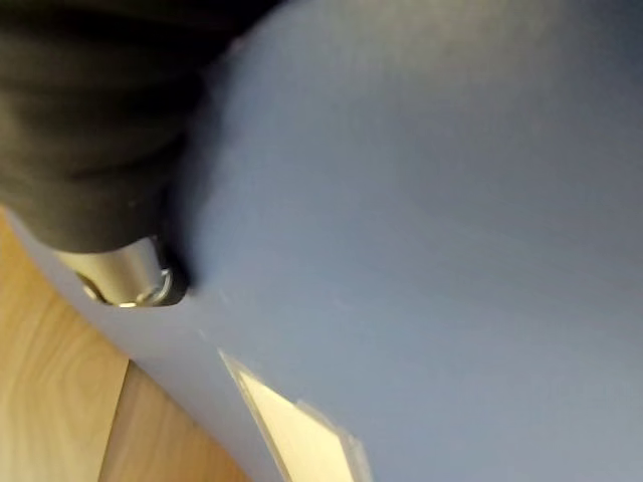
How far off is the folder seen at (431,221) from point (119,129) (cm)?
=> 4.8 cm
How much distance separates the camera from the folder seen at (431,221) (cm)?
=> 3.9 cm
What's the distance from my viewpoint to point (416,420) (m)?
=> 0.072 m
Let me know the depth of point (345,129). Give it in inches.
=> 1.6 in
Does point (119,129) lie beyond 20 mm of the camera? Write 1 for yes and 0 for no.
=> 1
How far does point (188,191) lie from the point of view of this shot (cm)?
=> 6.3 cm
